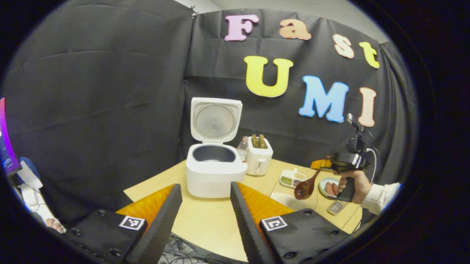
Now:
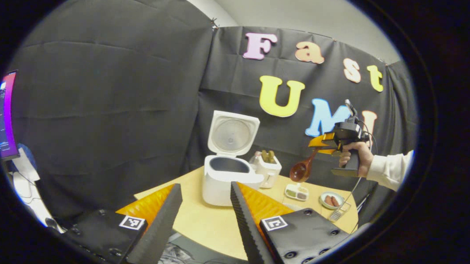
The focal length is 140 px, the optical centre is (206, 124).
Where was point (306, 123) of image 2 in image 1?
[298, 102]
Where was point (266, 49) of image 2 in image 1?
[248, 30]
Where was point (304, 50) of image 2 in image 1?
[288, 27]
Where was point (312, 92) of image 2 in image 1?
[302, 69]
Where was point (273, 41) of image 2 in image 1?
[254, 21]
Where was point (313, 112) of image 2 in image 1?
[306, 90]
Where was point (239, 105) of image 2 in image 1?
[226, 89]
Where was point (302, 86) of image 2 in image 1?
[291, 64]
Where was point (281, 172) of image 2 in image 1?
[274, 157]
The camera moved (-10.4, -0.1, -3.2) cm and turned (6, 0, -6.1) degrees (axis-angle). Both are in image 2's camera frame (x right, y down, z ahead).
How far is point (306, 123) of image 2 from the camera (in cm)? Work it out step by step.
Same point in image 1: (298, 102)
Lens distortion: too large to triangulate
Depth ≈ 90.8 cm
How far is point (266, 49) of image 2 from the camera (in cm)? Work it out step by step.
Same point in image 1: (248, 30)
Lens distortion: too large to triangulate
Depth ≈ 103.6 cm
